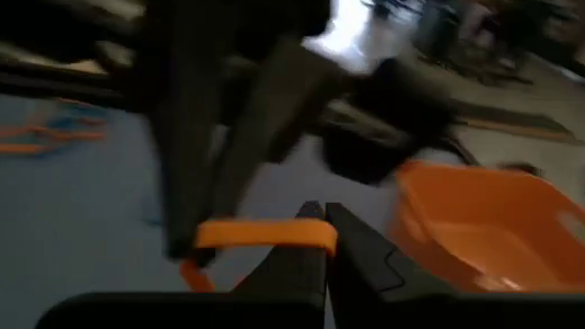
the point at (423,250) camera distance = 326 millimetres
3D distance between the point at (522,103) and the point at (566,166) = 1238 millimetres
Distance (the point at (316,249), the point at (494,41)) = 4867 millimetres
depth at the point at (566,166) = 2640 millimetres
